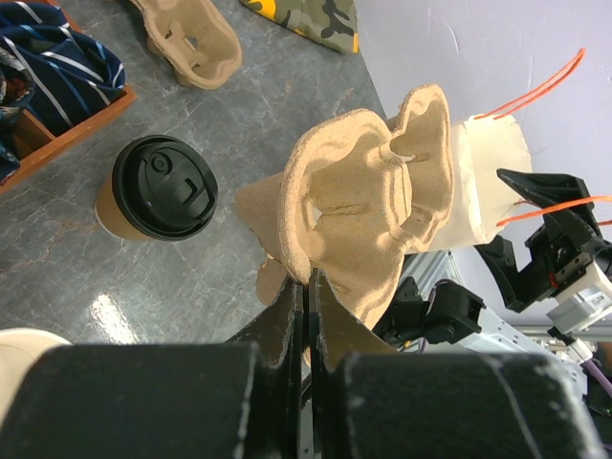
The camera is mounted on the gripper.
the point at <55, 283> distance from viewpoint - 320 millimetres.
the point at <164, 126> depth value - 419 millimetres.
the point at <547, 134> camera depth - 682 millimetres.
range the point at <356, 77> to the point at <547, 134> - 371 millimetres.
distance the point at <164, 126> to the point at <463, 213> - 330 millimetres.
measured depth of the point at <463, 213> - 351 millimetres.
